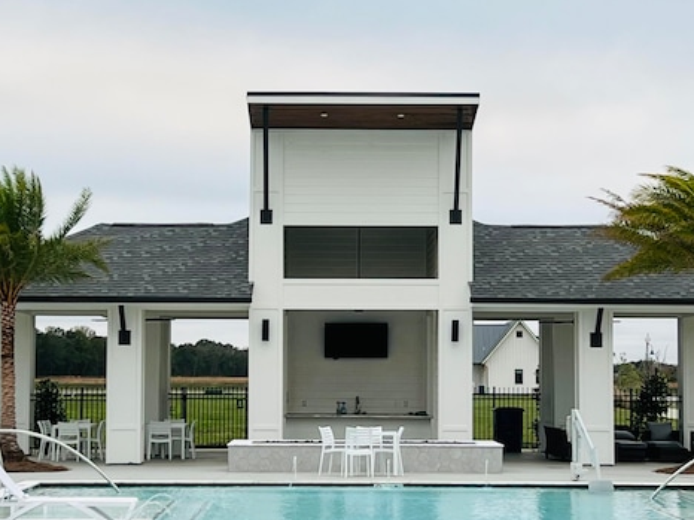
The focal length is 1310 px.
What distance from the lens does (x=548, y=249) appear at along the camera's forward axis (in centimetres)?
2622

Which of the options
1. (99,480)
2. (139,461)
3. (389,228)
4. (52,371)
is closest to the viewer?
(99,480)

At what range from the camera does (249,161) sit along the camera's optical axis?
79.9 feet

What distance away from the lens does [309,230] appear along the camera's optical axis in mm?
28001

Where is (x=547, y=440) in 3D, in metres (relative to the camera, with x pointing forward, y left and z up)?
(26.21, -4.00, -3.60)

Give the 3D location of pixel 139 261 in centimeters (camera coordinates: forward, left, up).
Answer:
(2523, 399, -3)

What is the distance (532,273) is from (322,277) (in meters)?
5.27

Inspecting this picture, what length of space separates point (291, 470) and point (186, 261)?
214 inches

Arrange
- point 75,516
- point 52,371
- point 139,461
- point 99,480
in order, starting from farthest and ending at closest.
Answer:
point 52,371 > point 139,461 > point 99,480 > point 75,516

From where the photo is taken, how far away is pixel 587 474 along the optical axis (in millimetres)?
21752

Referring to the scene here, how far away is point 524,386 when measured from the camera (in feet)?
240

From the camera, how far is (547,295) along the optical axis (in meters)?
23.6

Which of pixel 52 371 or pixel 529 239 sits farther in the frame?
pixel 52 371

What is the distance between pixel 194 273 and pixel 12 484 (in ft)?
32.0

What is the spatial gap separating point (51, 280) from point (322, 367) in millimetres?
6777

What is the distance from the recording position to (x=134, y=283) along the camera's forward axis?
23971mm

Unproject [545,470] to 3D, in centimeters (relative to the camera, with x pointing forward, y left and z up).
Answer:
(2301, -348, -368)

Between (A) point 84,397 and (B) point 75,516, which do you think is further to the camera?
(A) point 84,397

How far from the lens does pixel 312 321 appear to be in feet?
91.1

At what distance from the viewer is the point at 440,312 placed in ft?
78.8

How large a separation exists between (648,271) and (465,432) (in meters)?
4.36

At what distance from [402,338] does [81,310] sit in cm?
672
